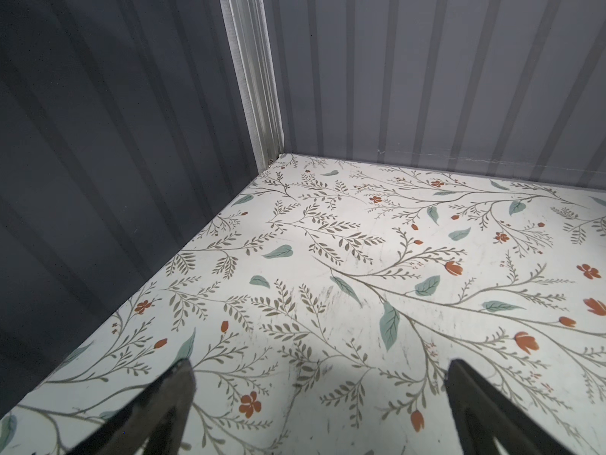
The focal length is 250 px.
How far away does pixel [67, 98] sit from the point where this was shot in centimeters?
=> 22.8cm
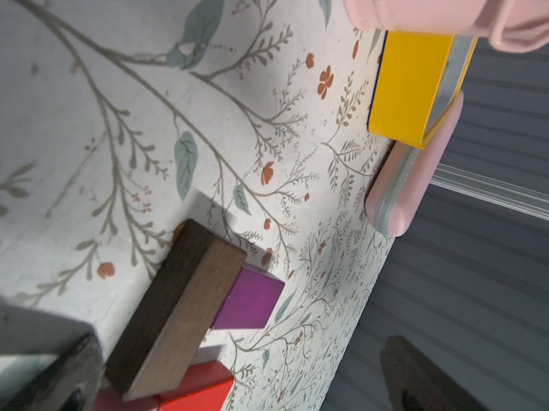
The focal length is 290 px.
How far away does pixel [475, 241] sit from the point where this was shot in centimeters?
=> 71.4cm
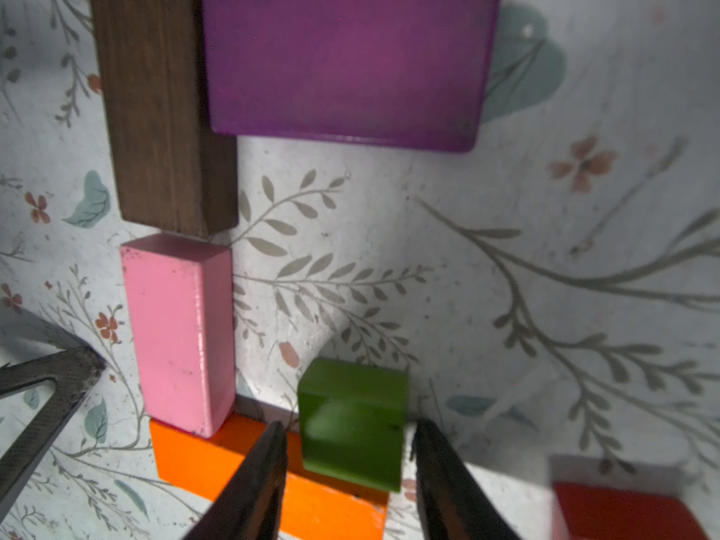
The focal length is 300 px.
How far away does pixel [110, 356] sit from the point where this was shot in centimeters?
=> 12.9cm
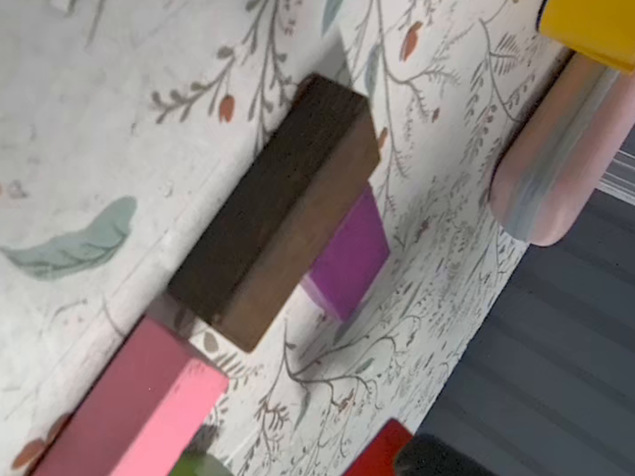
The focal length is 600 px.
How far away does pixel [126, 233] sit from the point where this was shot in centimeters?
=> 11.0cm
